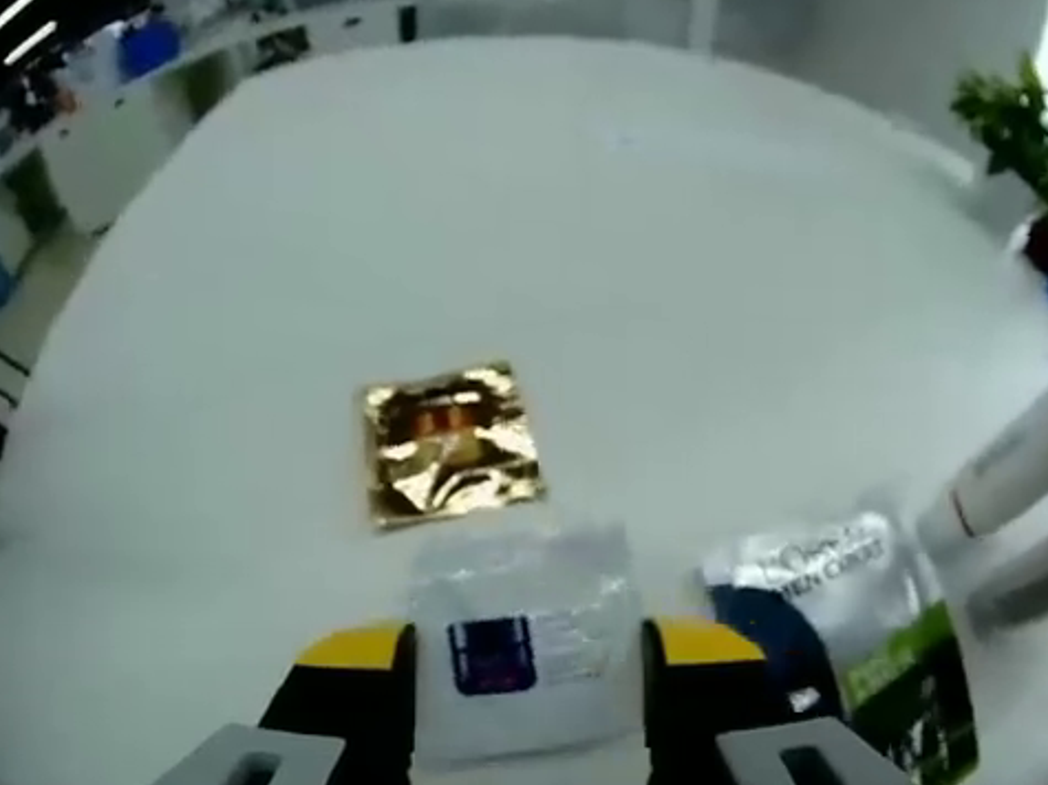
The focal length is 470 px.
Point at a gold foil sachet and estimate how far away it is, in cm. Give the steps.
Location: (451, 446)
Opposite edges: (368, 460), (528, 429)
Apparent size = √((528 − 368)² + (460 − 429)²) = 163 px
Actual size ≈ 6.2 cm
Depth = focal length × actual size / apparent size = 470 × 6.2 / 163 = 17.9 cm
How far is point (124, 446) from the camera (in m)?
0.168
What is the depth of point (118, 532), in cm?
14.5
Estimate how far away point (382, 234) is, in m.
0.248
